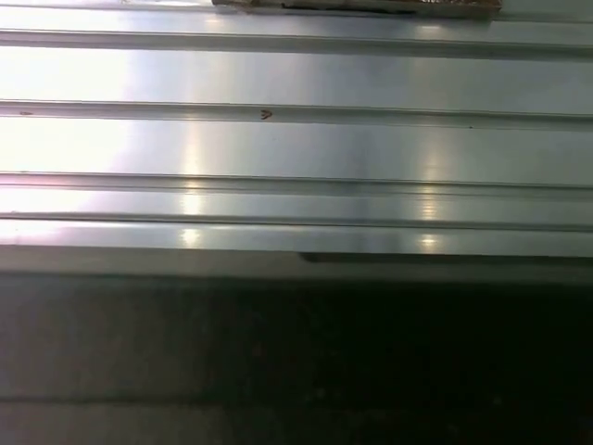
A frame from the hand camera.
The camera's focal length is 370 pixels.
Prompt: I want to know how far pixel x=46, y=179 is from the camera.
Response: 21 cm

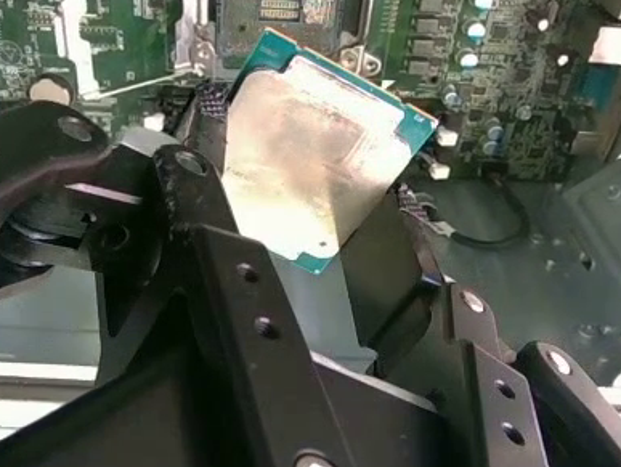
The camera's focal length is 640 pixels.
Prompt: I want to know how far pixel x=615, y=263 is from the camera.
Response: 27 cm

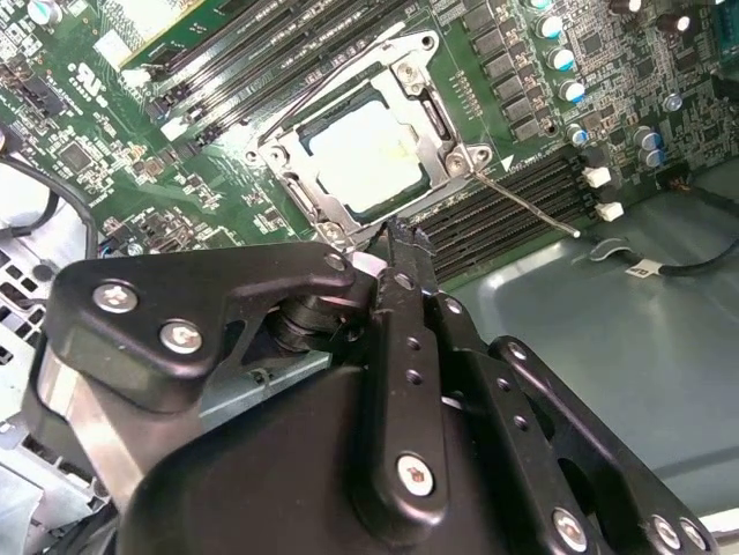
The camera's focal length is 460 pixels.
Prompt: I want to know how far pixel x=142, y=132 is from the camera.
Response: 21 cm

